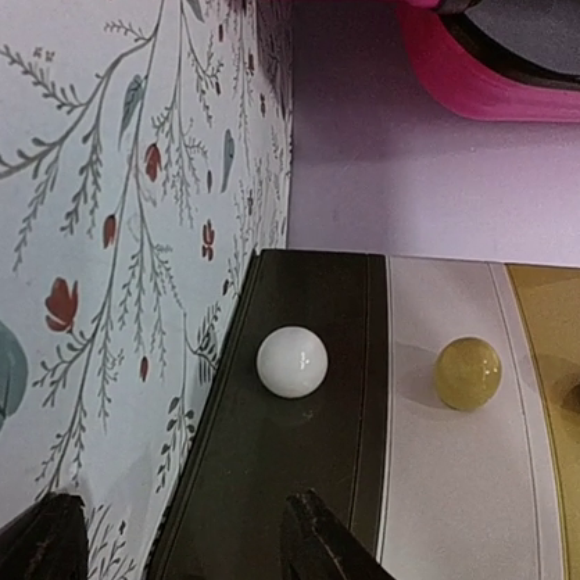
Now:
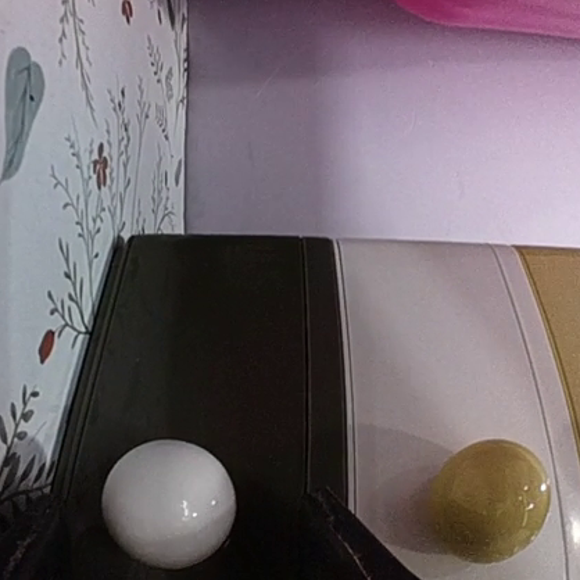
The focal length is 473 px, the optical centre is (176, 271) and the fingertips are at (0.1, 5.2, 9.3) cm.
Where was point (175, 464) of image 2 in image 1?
[298, 334]
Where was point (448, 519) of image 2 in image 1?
[441, 379]
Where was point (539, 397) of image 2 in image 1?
[508, 339]
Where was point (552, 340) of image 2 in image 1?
[521, 311]
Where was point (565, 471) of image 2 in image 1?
[525, 379]
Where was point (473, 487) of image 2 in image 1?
[453, 358]
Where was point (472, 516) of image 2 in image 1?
[453, 375]
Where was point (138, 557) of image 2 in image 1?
[274, 391]
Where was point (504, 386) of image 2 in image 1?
[485, 331]
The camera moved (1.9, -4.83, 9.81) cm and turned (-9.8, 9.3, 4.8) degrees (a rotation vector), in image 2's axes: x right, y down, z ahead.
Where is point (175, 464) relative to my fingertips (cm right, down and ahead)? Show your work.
Match in image 1: (298, 334)
Lens distortion: small
Without the rotation = (298, 334) rotated by (9.8, -9.3, -4.8) degrees = (219, 245)
Shift in y = 245 - 464 = -219 px
Pixels from centre = 245 - 271 = -26 px
Depth = (focal length · move down - pixels from centre · move ahead) / shift = (473 · (-4.83) - (-26) · 9.81) / (-219) = (-2284.59 - (-255.06)) / (-219) = -2029.53 / (-219) = 9.3 cm
Right of the camera ≈ 0.0 cm
Down from the camera ≈ 4.0 cm
From the fingertips = (right, down, depth) - fingertips = (0.0, 4.0, 9.3) - (0.1, 5.2, 9.3) = (-0.1, -1.2, 0.0) cm
Between the fingers? maybe
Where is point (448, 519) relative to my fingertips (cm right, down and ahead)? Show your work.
Match in image 1: (441, 379)
Lens distortion: too large to triangulate
Depth by eye ≈ 8.0 cm
Right of the camera ≈ 5.8 cm
Down from the camera ≈ 5.3 cm
From the fingertips = (right, down, depth) - fingertips = (5.8, 5.3, 8.0) - (0.1, 5.2, 9.3) = (5.7, 0.1, -1.3) cm
Between the fingers? no
